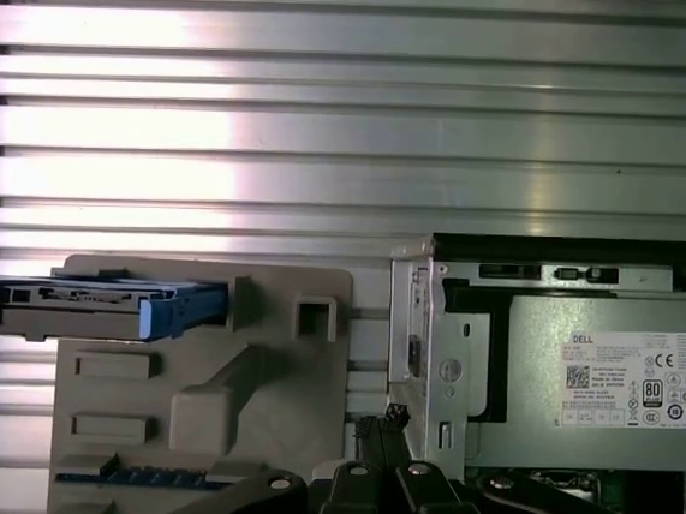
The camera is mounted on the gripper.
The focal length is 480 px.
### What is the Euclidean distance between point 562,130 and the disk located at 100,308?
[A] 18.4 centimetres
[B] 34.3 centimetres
[B]

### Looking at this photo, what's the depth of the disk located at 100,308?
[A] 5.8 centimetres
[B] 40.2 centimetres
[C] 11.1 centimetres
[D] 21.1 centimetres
[D]

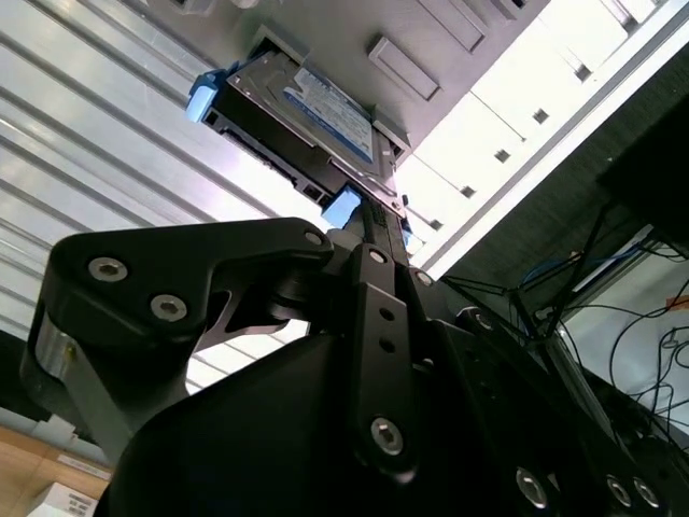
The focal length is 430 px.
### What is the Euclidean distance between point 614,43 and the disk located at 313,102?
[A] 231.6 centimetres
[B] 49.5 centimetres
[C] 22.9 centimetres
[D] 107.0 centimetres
[C]

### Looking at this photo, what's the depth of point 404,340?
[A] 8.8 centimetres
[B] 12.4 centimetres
[A]

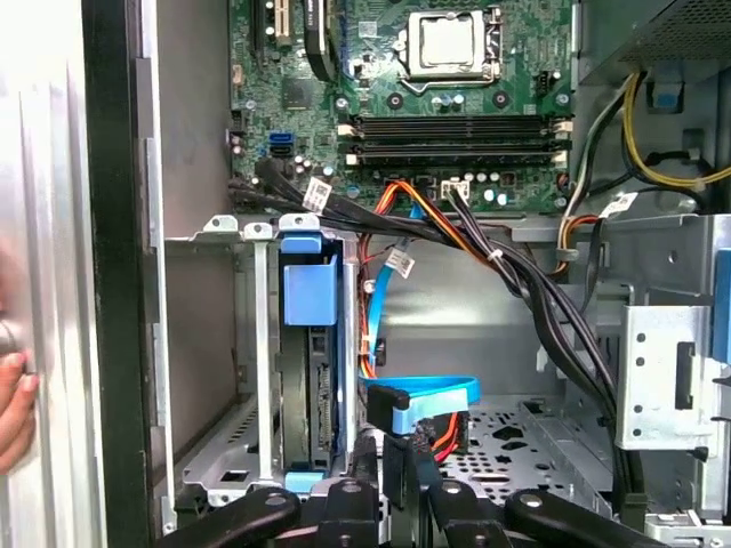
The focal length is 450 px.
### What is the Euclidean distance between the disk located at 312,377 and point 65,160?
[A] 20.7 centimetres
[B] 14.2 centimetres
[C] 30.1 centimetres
[C]

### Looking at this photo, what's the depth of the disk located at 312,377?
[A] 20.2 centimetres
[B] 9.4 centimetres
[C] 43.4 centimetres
[A]

